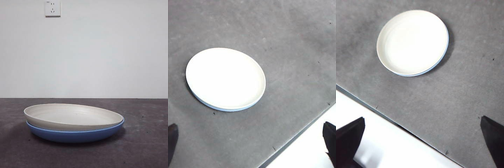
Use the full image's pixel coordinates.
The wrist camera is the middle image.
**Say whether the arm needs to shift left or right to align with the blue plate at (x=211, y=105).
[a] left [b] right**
a

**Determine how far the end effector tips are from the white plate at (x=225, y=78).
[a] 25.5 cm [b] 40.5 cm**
b

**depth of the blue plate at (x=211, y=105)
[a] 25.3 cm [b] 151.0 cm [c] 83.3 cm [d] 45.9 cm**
d

